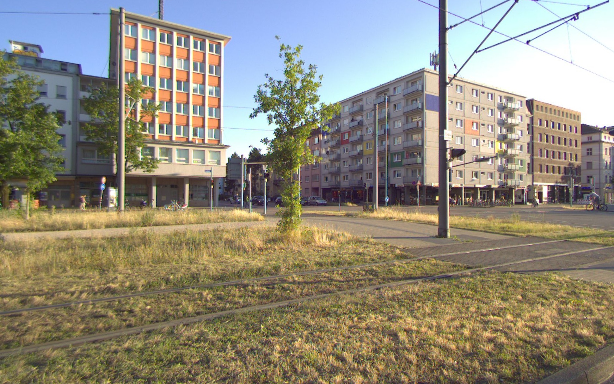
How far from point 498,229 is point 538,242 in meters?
2.77

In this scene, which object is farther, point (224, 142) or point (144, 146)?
point (224, 142)

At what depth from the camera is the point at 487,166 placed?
2508 inches

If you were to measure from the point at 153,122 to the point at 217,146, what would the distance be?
8.38 metres

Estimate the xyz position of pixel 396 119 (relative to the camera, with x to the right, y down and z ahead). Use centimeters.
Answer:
(1553, -1207, 6039)

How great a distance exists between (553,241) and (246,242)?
31.2ft

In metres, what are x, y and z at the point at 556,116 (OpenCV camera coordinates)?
(55.14, -16.04, 76.81)

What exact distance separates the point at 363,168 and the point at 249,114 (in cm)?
5892

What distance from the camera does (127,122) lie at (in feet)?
131

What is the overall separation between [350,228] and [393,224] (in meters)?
2.53

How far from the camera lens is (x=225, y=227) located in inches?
506

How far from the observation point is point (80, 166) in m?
44.8

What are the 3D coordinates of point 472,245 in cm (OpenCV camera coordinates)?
(473, 146, 995)

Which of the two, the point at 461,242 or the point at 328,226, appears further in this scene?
the point at 328,226

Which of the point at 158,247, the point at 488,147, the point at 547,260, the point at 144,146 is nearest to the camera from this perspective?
the point at 547,260

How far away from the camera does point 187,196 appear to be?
51841 mm

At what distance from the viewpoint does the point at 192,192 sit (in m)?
52.1

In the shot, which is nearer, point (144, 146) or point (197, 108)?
point (144, 146)

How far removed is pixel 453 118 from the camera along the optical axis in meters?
58.7

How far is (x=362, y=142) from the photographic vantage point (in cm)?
6769

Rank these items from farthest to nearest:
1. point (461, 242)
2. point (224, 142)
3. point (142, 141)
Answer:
point (224, 142) > point (142, 141) > point (461, 242)

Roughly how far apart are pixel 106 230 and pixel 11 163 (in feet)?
20.6

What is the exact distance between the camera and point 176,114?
147 feet
